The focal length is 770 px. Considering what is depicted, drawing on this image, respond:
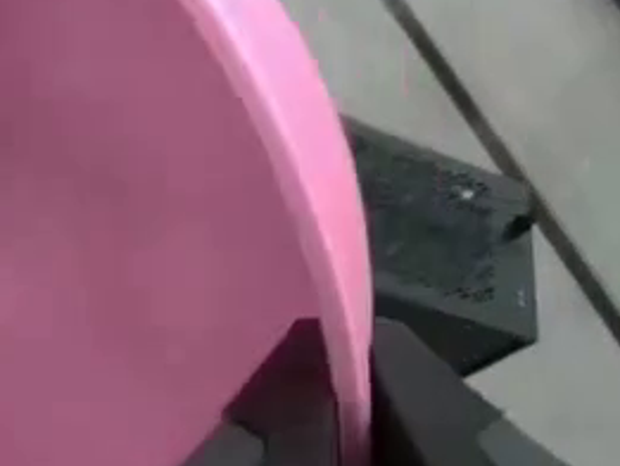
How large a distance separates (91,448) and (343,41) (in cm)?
182.4

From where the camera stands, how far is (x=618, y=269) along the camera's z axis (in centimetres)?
192.1

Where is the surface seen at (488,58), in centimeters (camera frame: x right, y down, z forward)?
(47.8, -47.4, 211.6)

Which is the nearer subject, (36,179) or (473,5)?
(36,179)

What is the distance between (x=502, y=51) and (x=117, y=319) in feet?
7.07

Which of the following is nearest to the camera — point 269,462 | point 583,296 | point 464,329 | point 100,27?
point 269,462

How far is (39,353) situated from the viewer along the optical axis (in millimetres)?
146

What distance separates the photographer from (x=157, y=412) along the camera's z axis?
136 mm

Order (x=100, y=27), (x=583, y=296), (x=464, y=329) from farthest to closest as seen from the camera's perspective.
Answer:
(x=583, y=296)
(x=464, y=329)
(x=100, y=27)

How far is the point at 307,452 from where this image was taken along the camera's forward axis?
2.67 inches

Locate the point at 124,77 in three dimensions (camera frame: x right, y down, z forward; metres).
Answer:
(-0.030, -0.025, 0.121)

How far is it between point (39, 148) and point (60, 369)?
43mm

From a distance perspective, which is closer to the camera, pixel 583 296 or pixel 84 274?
pixel 84 274

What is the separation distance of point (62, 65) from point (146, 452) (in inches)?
2.71

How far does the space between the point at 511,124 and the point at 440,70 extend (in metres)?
0.23

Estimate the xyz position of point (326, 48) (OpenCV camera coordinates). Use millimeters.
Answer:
(36, -443, 1847)

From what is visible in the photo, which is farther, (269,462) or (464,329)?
(464,329)

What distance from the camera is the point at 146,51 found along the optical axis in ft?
0.38

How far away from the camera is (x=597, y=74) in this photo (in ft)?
7.55

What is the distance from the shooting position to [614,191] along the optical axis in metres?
2.07

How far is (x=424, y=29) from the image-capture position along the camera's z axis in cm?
204.7

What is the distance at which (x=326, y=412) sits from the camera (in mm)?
77

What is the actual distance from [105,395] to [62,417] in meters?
0.01
